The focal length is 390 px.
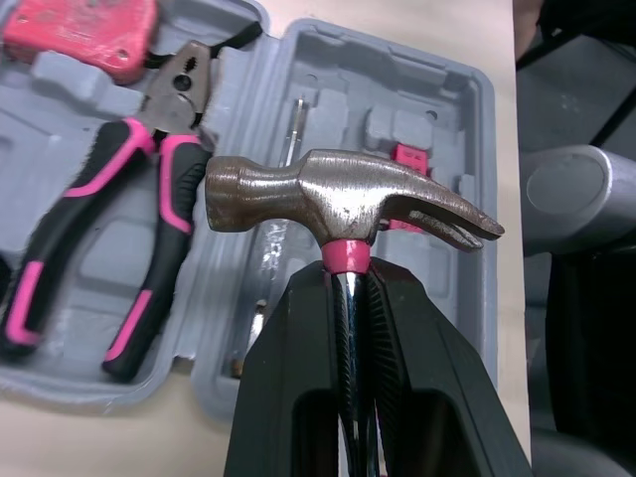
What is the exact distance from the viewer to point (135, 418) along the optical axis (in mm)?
141

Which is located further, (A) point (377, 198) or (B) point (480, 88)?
(B) point (480, 88)

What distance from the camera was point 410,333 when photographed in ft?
0.22

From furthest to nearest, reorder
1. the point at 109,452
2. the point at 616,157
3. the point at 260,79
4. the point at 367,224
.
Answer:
the point at 616,157
the point at 260,79
the point at 109,452
the point at 367,224

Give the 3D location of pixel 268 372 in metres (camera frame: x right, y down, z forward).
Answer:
(-0.007, 0.022, 0.063)

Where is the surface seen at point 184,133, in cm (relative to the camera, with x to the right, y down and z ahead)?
(-5.7, -4.8, 17.6)

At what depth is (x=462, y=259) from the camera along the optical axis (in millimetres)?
175

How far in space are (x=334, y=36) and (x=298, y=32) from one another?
0.02 m

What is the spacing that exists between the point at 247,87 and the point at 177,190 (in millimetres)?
62

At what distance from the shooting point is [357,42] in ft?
0.67

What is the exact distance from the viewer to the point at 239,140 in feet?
0.58

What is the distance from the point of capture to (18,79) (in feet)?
0.59

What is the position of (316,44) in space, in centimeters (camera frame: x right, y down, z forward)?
(0.3, -10.2, 20.2)

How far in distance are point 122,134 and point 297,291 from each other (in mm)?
131

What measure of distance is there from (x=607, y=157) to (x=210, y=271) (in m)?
0.31

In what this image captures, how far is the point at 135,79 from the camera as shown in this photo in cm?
19.2

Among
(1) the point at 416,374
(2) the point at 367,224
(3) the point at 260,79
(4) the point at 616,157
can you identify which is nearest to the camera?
(1) the point at 416,374

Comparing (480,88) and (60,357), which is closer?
(60,357)

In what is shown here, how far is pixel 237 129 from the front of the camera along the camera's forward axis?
7.02 inches

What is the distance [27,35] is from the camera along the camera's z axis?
0.18m

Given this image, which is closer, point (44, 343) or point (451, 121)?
point (44, 343)

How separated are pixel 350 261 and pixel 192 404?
0.310 feet

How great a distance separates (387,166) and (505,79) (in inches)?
7.18
